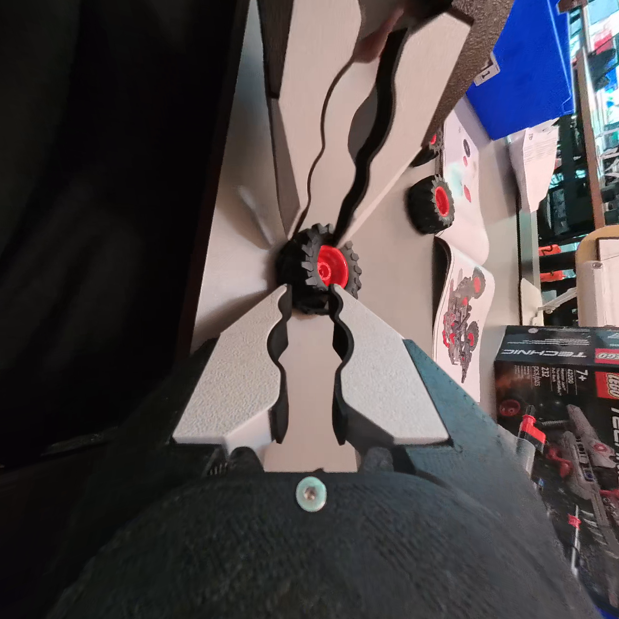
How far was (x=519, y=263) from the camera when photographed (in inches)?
20.79

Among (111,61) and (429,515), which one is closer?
(429,515)

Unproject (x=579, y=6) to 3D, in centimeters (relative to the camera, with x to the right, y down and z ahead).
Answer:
(228.4, -256.0, 221.3)

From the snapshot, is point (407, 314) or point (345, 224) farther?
point (407, 314)

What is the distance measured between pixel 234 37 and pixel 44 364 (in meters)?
0.230

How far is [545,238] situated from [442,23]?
2617mm

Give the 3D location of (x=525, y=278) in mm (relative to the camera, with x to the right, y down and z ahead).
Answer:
(450, -65, 543)

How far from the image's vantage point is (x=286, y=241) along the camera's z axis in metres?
0.172

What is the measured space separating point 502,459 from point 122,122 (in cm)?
23.6

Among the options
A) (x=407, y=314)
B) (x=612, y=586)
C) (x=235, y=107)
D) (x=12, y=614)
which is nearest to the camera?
(x=12, y=614)

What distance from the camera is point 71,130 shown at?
5.79 inches

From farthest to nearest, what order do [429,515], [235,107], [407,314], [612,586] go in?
[612,586]
[407,314]
[235,107]
[429,515]

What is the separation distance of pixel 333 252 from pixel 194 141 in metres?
0.120

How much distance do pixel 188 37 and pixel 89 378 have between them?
0.224 m

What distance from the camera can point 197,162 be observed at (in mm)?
179

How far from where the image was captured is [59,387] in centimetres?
16.0

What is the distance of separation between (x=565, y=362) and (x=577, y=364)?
0.012 metres

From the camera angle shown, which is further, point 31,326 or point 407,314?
point 407,314

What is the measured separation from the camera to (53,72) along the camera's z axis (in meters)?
0.126

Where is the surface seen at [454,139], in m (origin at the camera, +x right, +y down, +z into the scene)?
(0.195, -0.227, 0.351)

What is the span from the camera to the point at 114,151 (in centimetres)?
15.9

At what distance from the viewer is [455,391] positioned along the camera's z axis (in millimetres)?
74

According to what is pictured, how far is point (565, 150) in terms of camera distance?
161.5cm
